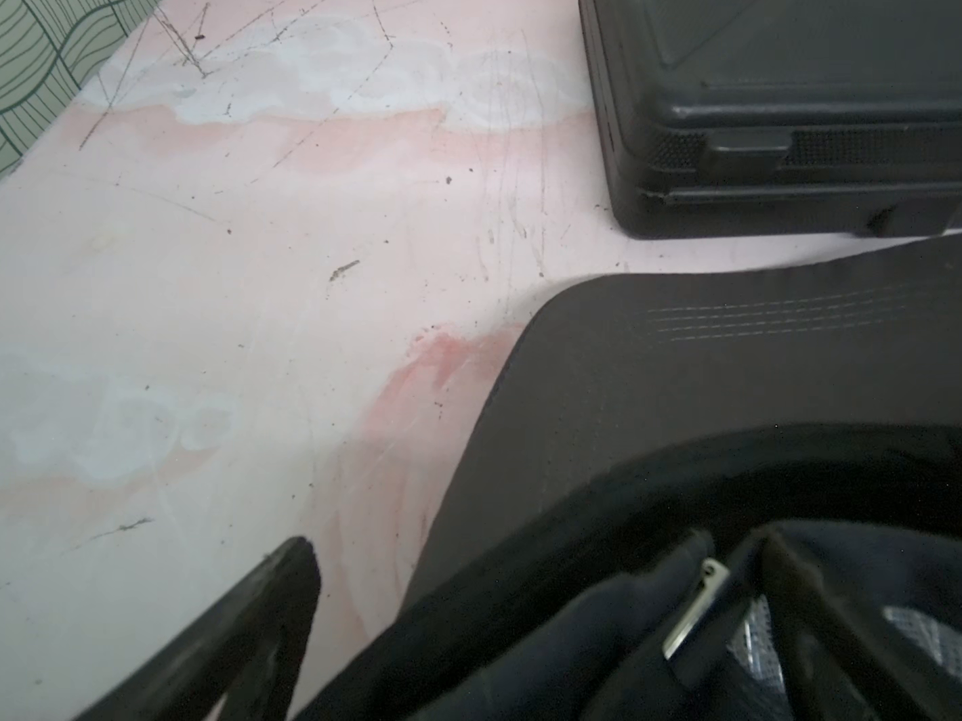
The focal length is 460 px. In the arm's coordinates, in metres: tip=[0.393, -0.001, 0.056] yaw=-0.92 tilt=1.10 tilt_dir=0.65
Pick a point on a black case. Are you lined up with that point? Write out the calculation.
Black case: at (888, 73)
Where the gripper would land, going straight down: (539, 587)
Offset right in the image ≈ 0.115 m
Offset up in the image ≈ 0.128 m
Image right, in the arm's axes = (cos(yaw), sin(yaw)) = (cos(-0.92), sin(-0.92)) = (0.606, -0.796)
Image up, in the arm's axes = (-sin(yaw), cos(yaw)) = (0.796, 0.606)
Move = offset right × image right + offset up × image up = 0.115 × (0.606, -0.796) + 0.128 × (0.796, 0.606) = (0.172, -0.014) m
Target = tip + move = (0.393, -0.001) + (0.172, -0.014) = (0.565, -0.015) m
Length of the move = √(0.172² + (-0.014)²) = 0.173 m
Lined up (within 0.02 m)? 0.173 ≥ 0.02, so no
